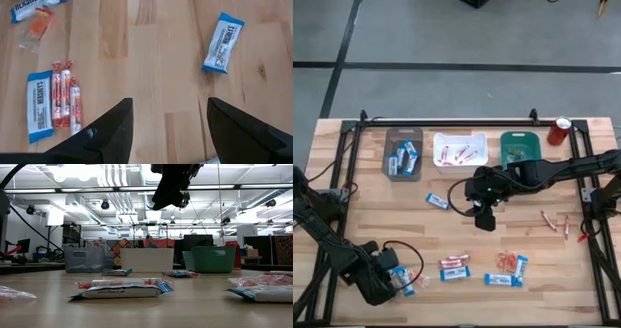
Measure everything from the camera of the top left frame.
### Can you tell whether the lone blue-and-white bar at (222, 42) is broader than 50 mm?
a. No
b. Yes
a

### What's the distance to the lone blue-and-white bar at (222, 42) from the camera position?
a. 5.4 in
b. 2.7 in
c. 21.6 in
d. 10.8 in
d

